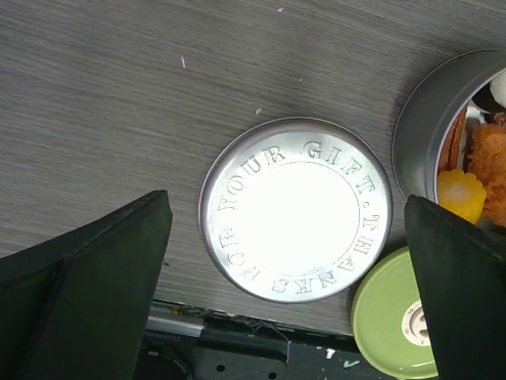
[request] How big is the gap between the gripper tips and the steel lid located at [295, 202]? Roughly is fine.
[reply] Roughly 5 inches.
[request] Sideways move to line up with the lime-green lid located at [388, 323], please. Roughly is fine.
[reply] Right: 3 inches.
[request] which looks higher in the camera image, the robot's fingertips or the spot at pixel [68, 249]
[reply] The robot's fingertips.
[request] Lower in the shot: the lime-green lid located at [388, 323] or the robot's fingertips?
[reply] The lime-green lid located at [388, 323].
